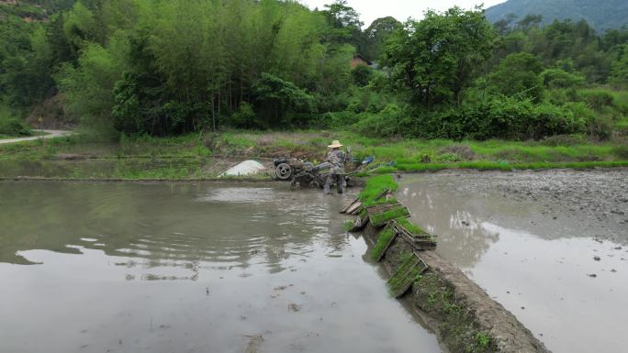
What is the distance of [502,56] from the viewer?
41.7m

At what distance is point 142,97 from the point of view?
76.7 feet

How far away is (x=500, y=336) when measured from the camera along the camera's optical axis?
3.37 metres

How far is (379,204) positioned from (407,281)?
3035 millimetres

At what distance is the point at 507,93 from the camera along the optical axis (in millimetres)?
21531

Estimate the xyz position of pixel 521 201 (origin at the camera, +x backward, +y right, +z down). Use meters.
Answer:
(-8.98, 4.45, 0.53)

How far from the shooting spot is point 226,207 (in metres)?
9.54

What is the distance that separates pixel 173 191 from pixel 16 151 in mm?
16631

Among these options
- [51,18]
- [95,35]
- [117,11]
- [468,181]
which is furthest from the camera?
[51,18]

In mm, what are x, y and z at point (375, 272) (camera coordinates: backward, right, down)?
(-5781, 846, 1335)

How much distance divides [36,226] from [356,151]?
423 inches

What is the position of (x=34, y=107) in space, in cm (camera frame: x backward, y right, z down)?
(-4122, -2761, -680)

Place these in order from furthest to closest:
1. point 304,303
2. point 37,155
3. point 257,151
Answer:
1. point 37,155
2. point 257,151
3. point 304,303

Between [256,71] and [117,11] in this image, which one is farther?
[117,11]

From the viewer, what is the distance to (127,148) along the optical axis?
21938mm

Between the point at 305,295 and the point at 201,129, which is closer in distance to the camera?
the point at 305,295

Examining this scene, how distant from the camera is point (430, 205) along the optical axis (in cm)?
895

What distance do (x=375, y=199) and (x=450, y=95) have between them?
1308 cm

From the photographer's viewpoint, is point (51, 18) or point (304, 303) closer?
point (304, 303)

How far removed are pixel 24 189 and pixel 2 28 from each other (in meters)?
43.2

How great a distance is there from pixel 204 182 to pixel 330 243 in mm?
7346

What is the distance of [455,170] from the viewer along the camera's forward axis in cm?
1372

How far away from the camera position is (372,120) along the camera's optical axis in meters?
21.2
